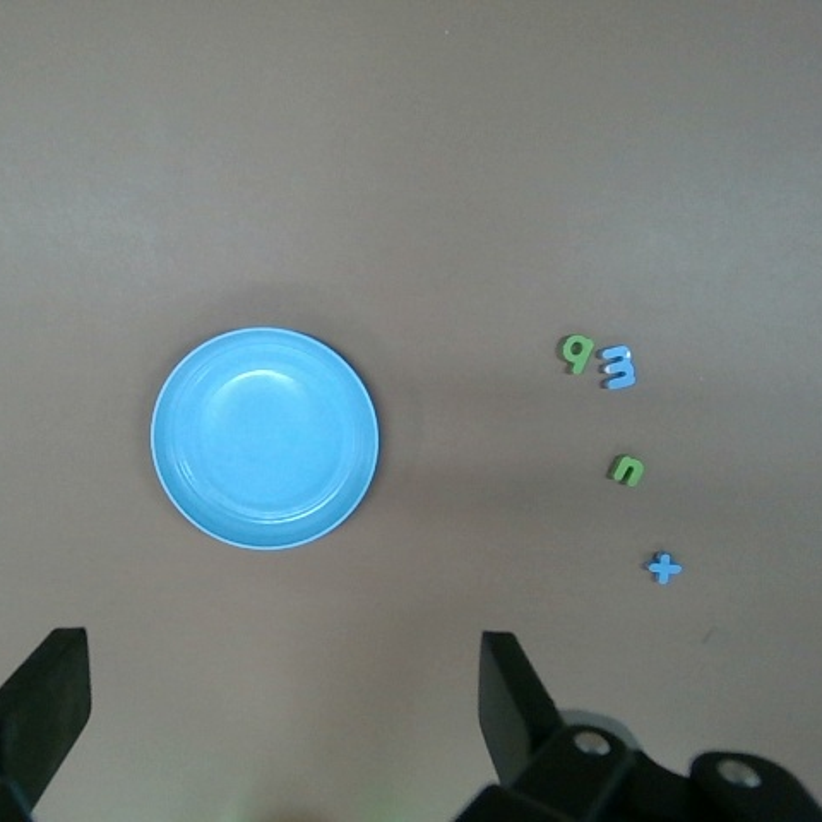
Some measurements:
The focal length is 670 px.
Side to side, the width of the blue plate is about 20 centimeters.
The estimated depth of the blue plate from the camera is 60 centimeters.
